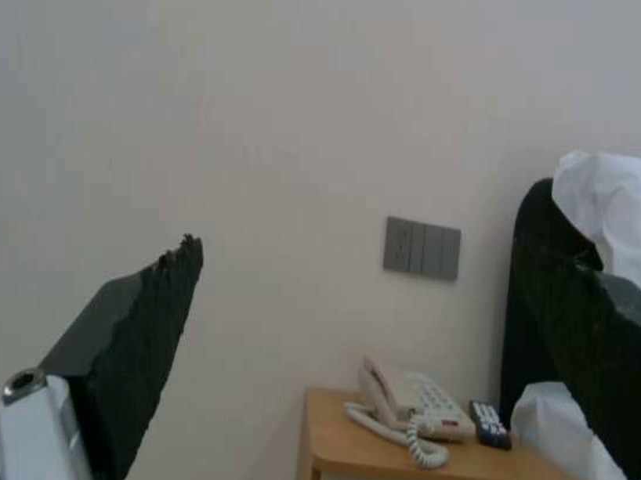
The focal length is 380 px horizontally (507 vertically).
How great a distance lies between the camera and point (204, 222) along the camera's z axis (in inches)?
32.16

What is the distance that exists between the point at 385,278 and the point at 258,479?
0.424 meters

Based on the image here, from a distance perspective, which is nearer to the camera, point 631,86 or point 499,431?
point 499,431

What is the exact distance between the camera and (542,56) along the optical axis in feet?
2.893

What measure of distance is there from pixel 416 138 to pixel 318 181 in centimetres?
23.4

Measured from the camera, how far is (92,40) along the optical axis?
0.809 meters

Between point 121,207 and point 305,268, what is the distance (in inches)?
15.61

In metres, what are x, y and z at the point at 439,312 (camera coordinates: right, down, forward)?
(0.269, 0.123, 0.850)

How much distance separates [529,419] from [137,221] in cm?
83.1

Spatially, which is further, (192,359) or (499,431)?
(192,359)

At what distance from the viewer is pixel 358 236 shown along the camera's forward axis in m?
0.842

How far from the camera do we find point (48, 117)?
798mm

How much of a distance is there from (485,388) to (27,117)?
107.5 centimetres

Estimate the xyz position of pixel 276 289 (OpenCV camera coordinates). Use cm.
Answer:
(-9.4, 8.0, 82.3)

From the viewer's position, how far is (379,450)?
537 mm

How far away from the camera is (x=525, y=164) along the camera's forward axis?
876 mm

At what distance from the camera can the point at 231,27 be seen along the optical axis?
832mm

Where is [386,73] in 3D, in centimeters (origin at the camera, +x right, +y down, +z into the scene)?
(14.9, -28.1, 85.6)

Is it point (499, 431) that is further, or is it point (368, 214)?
point (368, 214)

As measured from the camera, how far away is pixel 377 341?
0.837 meters

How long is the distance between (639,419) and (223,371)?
80.1cm
